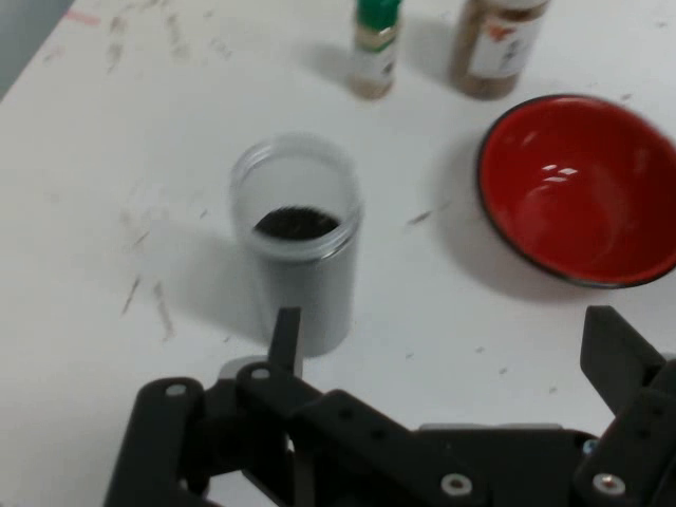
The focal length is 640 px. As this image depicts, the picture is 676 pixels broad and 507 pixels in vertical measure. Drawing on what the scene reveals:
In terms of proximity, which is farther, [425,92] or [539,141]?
[425,92]

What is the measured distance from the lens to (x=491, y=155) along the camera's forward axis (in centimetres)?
45.0

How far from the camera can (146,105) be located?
1.720 feet

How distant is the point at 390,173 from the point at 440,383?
170 millimetres

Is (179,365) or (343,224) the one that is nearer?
(343,224)

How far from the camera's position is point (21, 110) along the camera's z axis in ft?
1.701

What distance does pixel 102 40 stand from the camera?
55.2 cm

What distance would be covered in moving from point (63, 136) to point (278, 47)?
7.55 inches

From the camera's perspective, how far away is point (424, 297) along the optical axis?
1.510ft

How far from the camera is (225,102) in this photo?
0.528m

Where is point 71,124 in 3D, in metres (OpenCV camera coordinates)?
(-0.213, -0.102, 0.514)

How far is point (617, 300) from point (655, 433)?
0.387m

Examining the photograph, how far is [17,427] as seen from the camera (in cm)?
41.2

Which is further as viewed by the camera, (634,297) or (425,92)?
(425,92)

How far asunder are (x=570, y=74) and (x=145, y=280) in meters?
0.392

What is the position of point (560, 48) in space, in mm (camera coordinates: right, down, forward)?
(195, -180, 568)

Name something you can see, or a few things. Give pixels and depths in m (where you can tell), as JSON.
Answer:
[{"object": "bowl", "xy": [579, 187], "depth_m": 0.497}, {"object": "jar", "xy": [297, 240]}]

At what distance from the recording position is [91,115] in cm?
51.8
